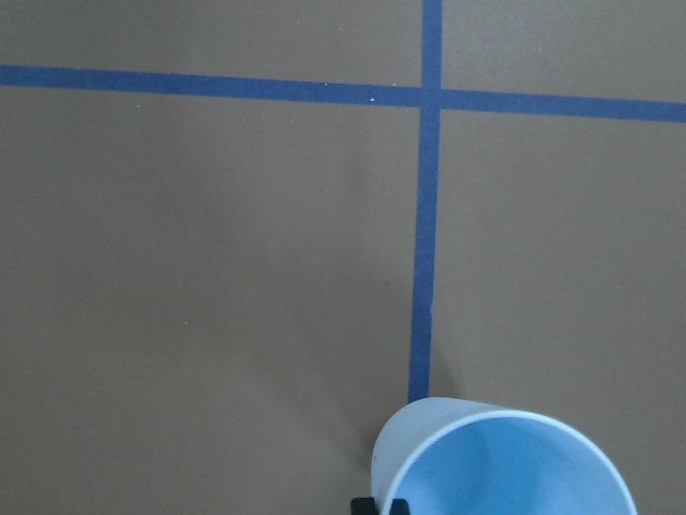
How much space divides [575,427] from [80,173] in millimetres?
267

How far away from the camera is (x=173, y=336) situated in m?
0.237

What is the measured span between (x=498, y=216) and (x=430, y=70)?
0.257ft

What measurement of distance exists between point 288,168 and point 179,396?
0.120 meters

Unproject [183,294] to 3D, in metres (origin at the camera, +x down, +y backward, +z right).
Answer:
(0.017, -0.237, -0.076)

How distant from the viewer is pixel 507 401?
24.0 centimetres

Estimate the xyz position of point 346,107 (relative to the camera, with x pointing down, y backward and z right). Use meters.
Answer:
(-0.073, -0.241, 0.002)

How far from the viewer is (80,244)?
236mm

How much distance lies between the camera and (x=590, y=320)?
0.242m

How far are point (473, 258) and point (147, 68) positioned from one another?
18.1 centimetres

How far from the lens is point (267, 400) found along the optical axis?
0.237 meters

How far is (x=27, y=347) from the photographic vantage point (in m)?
0.235

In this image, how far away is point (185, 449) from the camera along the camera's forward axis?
236 millimetres

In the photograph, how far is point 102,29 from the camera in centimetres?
23.8

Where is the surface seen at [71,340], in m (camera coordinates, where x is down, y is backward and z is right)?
(0.038, -0.235, -0.129)

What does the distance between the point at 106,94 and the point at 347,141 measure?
0.117 metres

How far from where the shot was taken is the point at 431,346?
24.0cm

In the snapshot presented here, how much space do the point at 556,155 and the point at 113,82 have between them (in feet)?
0.713
